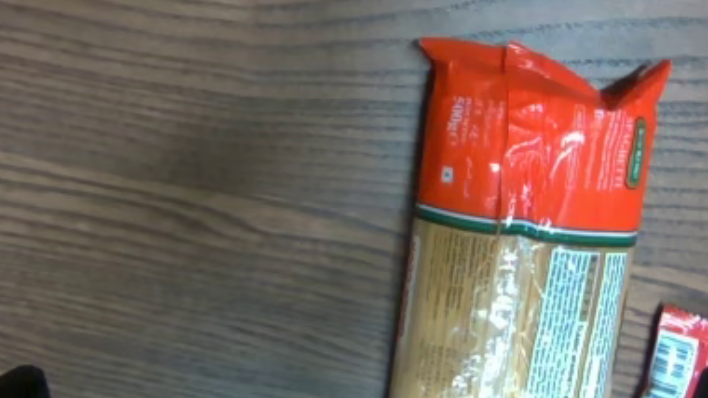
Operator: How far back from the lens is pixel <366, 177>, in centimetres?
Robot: 24.6cm
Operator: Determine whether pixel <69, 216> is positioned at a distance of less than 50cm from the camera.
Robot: yes
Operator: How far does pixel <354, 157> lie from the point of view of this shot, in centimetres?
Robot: 24.5cm
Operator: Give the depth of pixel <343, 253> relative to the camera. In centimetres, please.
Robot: 25.1cm
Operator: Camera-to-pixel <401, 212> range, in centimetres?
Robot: 24.7cm
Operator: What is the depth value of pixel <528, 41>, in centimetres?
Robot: 23.6cm
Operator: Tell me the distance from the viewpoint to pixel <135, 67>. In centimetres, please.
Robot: 24.4cm
